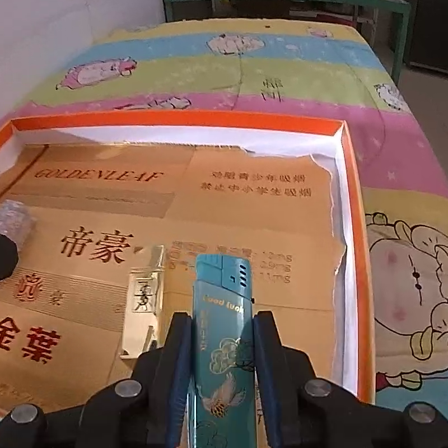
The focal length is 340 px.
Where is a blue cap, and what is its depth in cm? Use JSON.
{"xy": [223, 270], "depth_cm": 13.1}
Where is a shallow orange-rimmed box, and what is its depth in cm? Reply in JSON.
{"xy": [263, 134], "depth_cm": 24.7}
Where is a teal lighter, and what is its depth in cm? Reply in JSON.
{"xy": [223, 386], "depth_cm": 10.5}
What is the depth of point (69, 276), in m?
0.185
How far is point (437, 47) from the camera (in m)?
1.583
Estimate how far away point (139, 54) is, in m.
0.460
